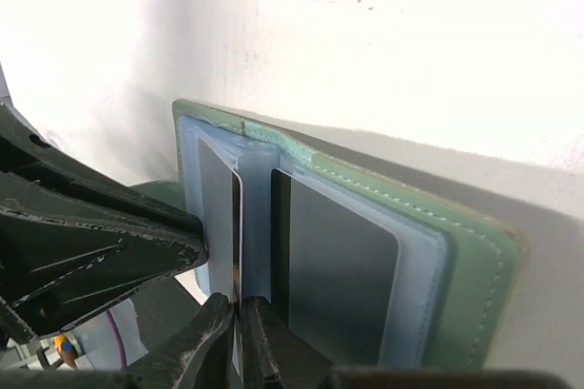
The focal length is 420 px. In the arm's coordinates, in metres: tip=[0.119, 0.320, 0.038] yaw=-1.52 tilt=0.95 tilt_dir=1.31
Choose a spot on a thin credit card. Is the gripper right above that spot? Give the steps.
Thin credit card: pixel (334, 258)
Where the gripper would land: (293, 273)
Gap right in the picture ≈ 0.029 m
Gap up in the picture ≈ 0.031 m
Picture right, in the arm's axes = (cos(yaw), sin(yaw)) = (cos(-1.52), sin(-1.52)) = (0.051, -0.999)
Picture up, in the arm's axes = (-sin(yaw), cos(yaw)) = (0.999, 0.051)
Move = gap right × picture right + gap up × picture up = 0.029 × (0.051, -0.999) + 0.031 × (0.999, 0.051) = (0.032, -0.027) m
New position = tip + move = (0.119, 0.320) + (0.032, -0.027) = (0.151, 0.293) m
Distance to move = √(0.032² + (-0.027)²) = 0.042 m
Lined up (within 0.02 m)? 0.042 ≥ 0.02, so no
